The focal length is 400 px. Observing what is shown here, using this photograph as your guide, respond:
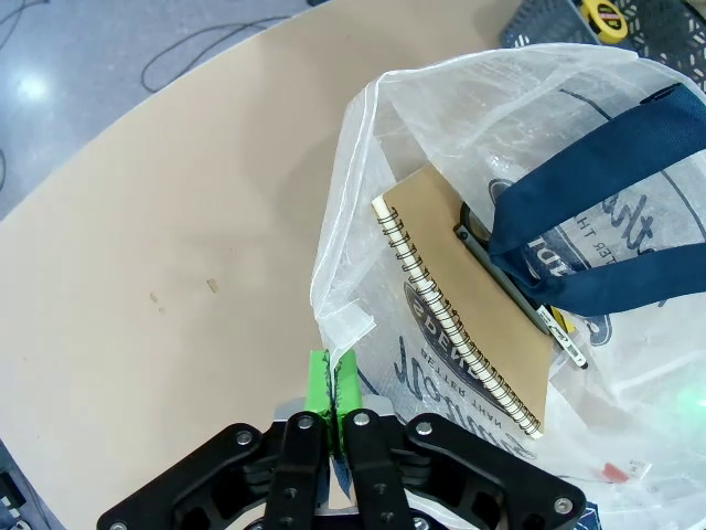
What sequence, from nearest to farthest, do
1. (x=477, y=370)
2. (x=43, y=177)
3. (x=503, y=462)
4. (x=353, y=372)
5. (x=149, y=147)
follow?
1. (x=503, y=462)
2. (x=353, y=372)
3. (x=477, y=370)
4. (x=149, y=147)
5. (x=43, y=177)

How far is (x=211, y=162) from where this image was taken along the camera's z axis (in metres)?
0.335

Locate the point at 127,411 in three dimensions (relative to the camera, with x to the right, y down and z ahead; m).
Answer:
(-0.226, 0.141, 0.339)

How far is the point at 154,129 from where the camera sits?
329 mm

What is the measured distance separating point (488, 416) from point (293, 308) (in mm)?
187

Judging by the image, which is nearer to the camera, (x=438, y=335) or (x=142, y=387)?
(x=438, y=335)

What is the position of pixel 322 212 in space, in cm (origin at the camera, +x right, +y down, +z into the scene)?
(-2.6, -5.0, 34.5)

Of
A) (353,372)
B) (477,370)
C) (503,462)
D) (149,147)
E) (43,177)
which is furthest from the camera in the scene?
(43,177)

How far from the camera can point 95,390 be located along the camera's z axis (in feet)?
1.101

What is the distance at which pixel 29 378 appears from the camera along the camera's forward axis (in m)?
0.328

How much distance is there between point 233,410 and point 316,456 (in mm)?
293

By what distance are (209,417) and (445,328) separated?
0.815 feet

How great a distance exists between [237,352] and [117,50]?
1421 mm

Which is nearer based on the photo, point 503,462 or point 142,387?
point 503,462

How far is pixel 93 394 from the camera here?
336 millimetres

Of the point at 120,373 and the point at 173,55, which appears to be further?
the point at 173,55

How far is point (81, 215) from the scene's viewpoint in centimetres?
32.7

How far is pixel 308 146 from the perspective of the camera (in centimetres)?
34.2

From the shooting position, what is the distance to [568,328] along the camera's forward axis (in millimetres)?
290

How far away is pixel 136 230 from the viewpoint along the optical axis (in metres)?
0.333

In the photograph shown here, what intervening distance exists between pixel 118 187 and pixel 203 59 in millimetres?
1102

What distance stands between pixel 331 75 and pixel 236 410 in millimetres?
323

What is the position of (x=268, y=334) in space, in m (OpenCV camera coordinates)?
(-0.075, 0.056, 0.347)
